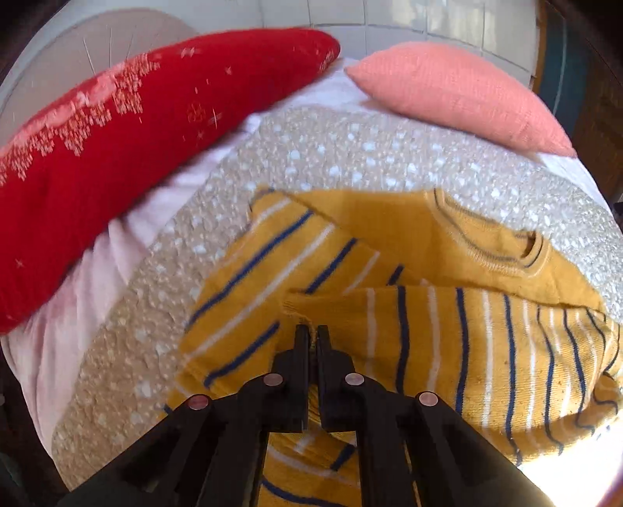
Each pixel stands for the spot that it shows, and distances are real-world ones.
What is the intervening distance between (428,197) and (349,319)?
0.477ft

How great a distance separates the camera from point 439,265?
0.160m

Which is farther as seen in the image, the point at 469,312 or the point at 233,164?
the point at 233,164

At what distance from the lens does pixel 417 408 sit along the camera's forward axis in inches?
2.47

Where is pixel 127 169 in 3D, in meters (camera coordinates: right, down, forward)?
(-0.230, -0.125, 0.222)

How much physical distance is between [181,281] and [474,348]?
22.2 cm

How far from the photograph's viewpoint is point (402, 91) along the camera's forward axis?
0.887 feet

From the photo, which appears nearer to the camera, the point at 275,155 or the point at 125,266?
the point at 125,266

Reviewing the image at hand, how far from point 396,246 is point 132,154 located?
0.316 meters

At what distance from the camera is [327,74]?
0.604 metres

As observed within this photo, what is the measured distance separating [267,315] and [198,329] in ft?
0.172

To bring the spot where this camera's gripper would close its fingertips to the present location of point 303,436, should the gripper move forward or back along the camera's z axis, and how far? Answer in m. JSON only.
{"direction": "back", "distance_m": 0.024}

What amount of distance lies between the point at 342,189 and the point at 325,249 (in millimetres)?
84

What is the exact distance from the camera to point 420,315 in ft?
0.428

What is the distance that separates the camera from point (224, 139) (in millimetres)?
343

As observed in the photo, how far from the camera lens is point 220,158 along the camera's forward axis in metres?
0.303

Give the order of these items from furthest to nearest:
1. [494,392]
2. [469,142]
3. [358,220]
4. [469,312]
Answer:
1. [469,142]
2. [358,220]
3. [469,312]
4. [494,392]

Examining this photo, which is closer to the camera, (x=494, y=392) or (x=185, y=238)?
(x=494, y=392)

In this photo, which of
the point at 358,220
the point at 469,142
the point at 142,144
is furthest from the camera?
the point at 469,142

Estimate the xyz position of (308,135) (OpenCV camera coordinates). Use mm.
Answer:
(1, -177, 286)

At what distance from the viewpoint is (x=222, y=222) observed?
0.715 ft

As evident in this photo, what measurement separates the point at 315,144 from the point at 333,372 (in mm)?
270

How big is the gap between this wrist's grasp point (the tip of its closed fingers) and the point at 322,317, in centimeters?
1.7

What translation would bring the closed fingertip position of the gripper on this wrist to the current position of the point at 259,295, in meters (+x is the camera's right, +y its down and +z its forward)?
(-0.034, -0.018, 0.031)

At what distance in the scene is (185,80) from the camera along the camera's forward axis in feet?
0.724

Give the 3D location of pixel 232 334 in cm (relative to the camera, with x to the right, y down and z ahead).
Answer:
(-4.9, 4.3, 14.7)

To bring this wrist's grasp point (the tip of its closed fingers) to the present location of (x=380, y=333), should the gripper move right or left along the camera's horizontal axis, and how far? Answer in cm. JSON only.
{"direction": "right", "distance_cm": 4.1}
